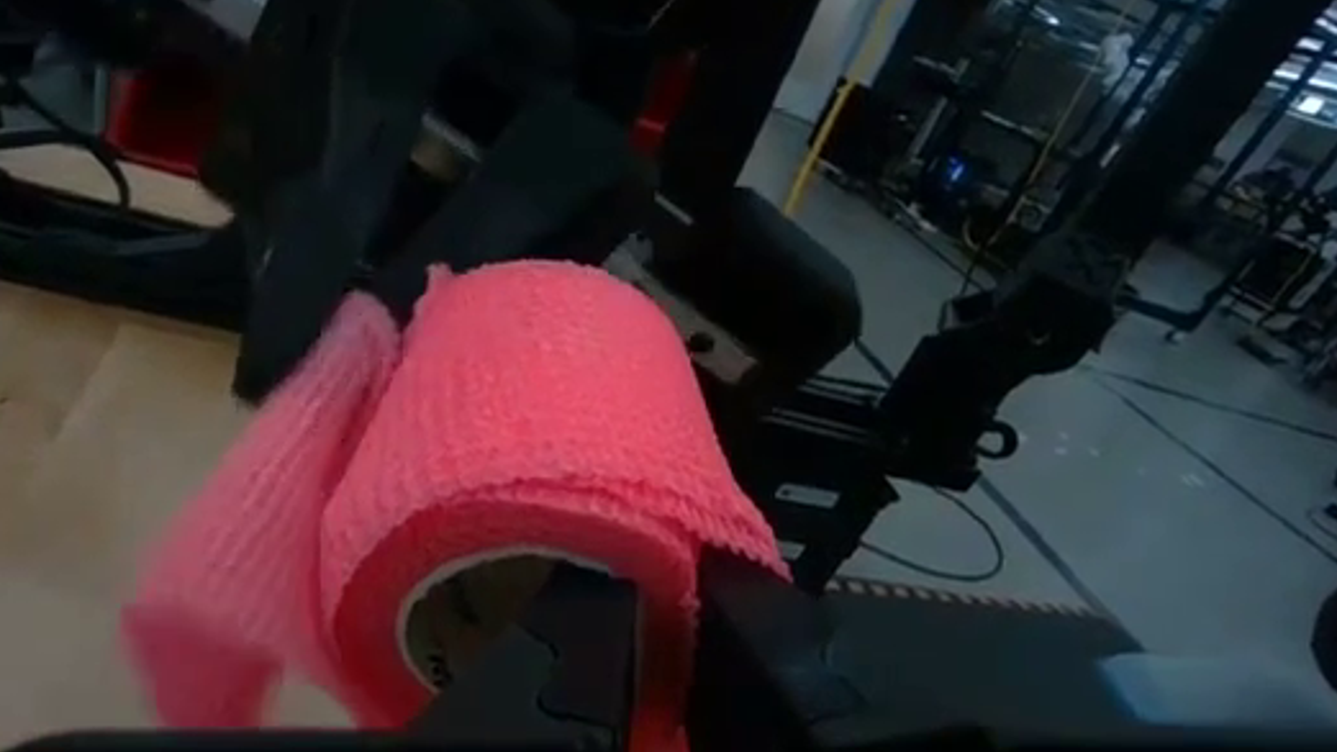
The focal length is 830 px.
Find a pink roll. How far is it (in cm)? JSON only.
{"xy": [506, 442], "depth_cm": 8.6}
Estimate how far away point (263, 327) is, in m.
0.12
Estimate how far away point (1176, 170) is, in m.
0.46
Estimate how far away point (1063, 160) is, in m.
4.54
